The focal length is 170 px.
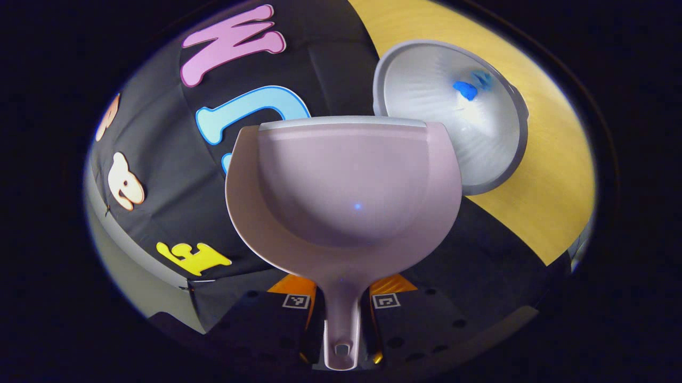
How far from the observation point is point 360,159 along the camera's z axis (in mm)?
125

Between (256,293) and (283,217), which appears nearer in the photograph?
(256,293)

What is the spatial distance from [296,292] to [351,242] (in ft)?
0.20

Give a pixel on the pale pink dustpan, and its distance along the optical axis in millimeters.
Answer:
[341, 186], 127 millimeters

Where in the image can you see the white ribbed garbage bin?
[452,114]

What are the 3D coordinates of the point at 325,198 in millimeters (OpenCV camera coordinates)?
(-12, 3, 129)

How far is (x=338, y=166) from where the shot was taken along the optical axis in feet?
0.41

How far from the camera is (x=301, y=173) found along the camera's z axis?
0.13m

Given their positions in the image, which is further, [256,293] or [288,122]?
[288,122]

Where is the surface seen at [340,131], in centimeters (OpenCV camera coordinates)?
(0.0, -5.5, 12.2)

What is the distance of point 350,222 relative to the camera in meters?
0.13

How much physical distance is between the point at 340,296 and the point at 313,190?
0.284 feet

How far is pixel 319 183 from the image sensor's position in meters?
0.13

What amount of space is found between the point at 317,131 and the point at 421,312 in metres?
0.14

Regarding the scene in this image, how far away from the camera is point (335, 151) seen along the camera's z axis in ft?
0.41

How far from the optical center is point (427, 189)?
12.4 centimetres

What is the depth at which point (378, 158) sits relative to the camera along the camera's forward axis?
0.411ft

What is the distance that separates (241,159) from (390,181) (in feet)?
0.39
